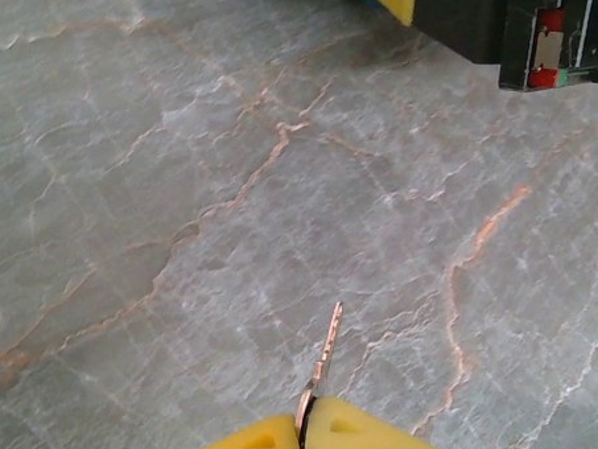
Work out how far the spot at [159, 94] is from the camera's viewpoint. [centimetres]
18.6 centimetres
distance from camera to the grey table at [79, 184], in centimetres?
16.5 centimetres
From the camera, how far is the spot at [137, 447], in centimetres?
15.2 centimetres
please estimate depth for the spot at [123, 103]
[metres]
0.179 metres
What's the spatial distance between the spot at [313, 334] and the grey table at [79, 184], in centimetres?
9.5 centimetres
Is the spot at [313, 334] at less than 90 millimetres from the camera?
No
